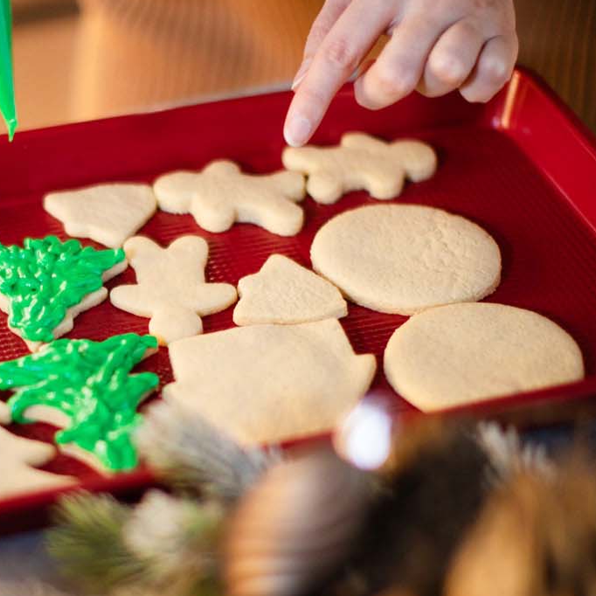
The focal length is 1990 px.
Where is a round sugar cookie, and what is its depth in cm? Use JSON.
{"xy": [478, 356], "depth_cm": 73.2}
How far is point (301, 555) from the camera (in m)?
0.520
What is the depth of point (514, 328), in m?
0.741
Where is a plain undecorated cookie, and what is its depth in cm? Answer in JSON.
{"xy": [270, 379], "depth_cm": 72.5}
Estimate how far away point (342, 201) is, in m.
0.821
